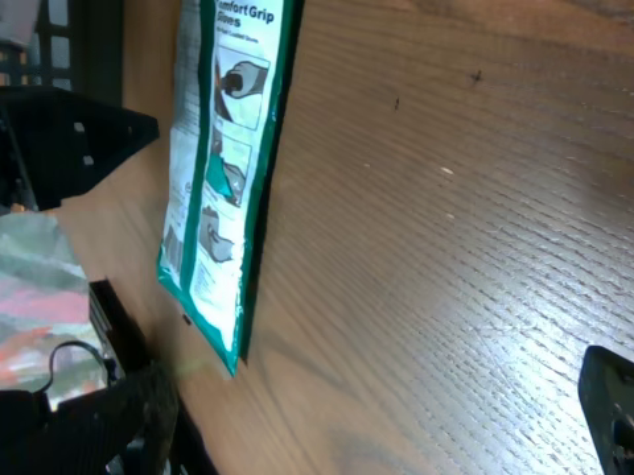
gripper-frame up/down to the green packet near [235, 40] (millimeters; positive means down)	-72
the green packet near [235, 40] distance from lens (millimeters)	240
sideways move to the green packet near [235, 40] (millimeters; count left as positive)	74
